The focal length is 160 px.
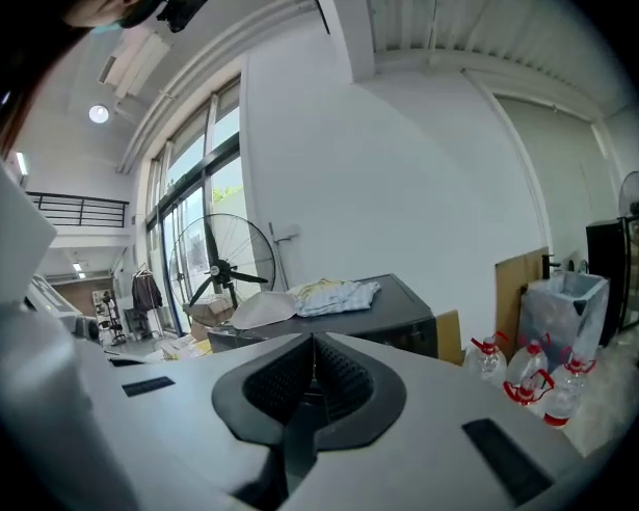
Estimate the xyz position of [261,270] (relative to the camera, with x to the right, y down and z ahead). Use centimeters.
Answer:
(-42.2, 11.0, 110.2)

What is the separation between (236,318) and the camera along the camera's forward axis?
37.0cm

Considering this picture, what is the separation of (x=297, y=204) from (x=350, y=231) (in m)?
0.420

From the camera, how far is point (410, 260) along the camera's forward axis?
89.1 centimetres

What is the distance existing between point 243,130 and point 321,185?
1060 millimetres

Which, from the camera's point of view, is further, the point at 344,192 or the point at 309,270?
the point at 309,270

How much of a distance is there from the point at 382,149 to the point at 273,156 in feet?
2.708

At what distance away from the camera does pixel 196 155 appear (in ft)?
6.039

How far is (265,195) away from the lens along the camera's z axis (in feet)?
3.765

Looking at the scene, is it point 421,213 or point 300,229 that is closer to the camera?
point 421,213

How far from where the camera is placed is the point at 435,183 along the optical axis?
81.3 cm

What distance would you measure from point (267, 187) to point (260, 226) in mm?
316

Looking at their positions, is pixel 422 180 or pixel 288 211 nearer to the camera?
pixel 422 180

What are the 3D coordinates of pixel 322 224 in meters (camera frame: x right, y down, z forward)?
(0.021, -0.204, 1.035)

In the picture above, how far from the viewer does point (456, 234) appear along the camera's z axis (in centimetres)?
79.6

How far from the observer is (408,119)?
814mm

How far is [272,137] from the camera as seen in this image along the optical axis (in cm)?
110.7

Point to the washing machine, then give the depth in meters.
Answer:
(383, 316), 0.297 meters
